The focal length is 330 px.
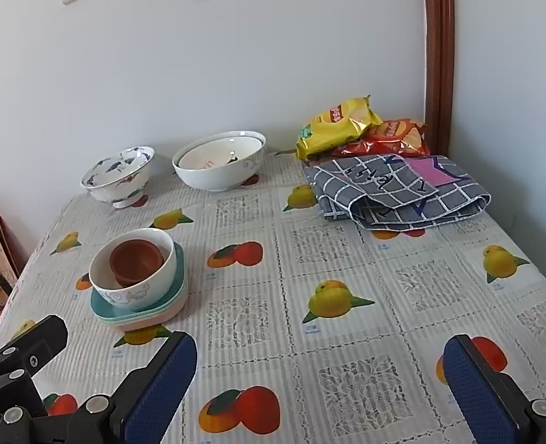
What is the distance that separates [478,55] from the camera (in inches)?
21.87

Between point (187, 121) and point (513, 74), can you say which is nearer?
point (513, 74)

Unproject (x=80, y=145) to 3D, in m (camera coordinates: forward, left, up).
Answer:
(0.744, 0.501, 0.201)

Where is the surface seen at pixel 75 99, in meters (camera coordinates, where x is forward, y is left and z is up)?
(0.682, 0.497, 0.305)

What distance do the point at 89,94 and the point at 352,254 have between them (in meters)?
0.707

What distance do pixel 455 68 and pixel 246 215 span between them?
23.64 inches

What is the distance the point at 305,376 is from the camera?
0.315 m

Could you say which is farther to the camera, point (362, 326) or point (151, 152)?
point (151, 152)

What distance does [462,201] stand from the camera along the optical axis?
1.481 feet

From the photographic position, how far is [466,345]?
0.296ft

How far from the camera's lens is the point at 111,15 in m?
0.591

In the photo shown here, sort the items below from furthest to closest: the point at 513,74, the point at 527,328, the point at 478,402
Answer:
the point at 513,74 > the point at 527,328 > the point at 478,402

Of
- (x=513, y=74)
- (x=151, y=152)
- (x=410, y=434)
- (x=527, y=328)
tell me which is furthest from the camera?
(x=151, y=152)

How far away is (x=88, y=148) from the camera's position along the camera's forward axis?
29.59 inches

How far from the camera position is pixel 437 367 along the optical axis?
290 millimetres

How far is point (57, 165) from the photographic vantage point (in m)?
0.759

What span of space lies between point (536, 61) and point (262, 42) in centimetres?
56.2

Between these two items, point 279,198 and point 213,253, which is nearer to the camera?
point 213,253

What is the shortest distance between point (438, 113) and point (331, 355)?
2.262 ft

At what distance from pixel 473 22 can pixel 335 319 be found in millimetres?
674

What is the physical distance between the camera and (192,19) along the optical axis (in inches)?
24.70

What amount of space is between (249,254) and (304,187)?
184mm

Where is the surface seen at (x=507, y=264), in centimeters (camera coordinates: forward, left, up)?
(37.8, -32.5, -5.5)
